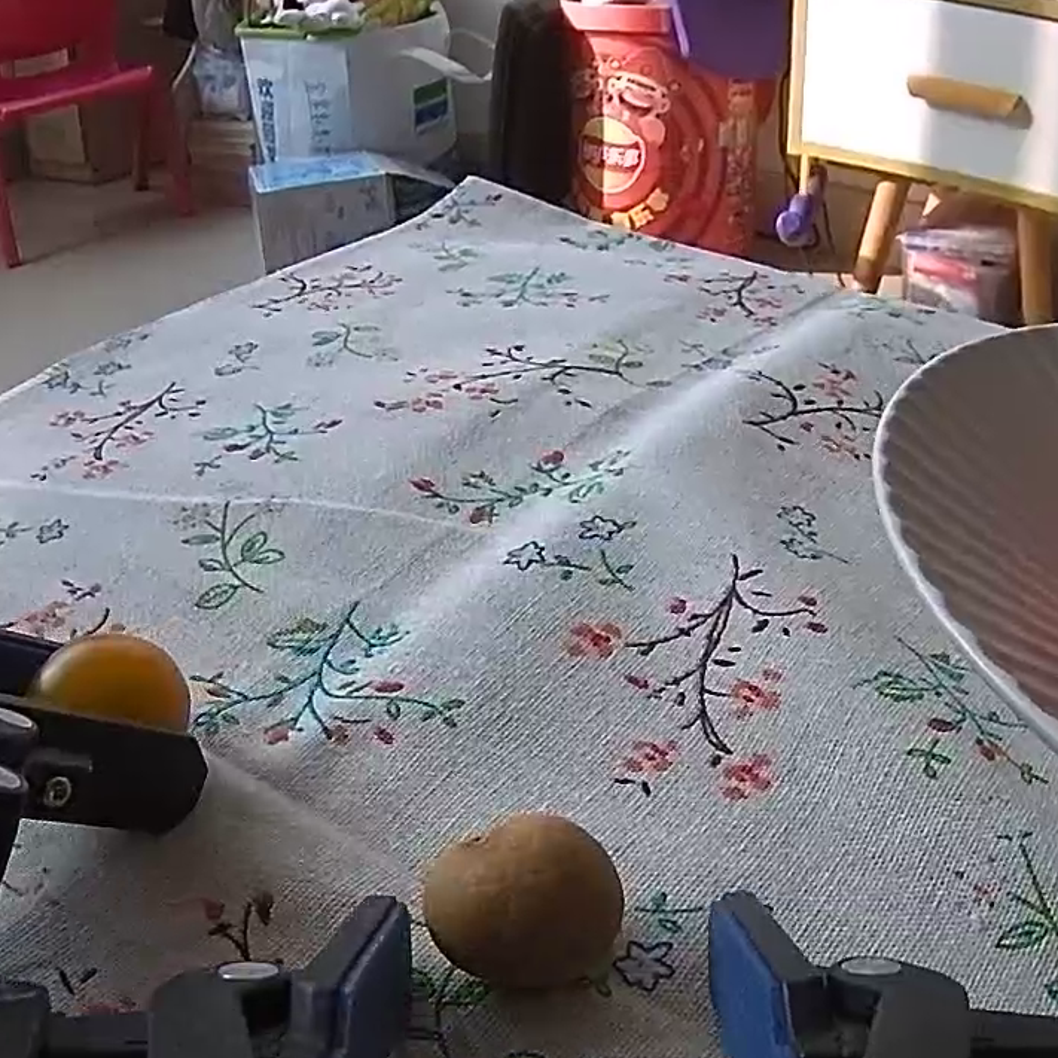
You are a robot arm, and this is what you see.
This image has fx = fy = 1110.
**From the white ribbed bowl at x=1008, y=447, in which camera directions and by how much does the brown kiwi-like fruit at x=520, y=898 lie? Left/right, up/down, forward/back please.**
9.9 centimeters to the left, 7.7 centimeters down, 6.7 centimeters back

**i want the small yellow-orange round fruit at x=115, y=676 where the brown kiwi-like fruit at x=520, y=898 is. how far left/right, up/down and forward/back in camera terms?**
6.9 centimeters to the right, 3.0 centimeters down, 2.8 centimeters back

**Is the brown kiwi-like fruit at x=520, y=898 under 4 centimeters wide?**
Yes

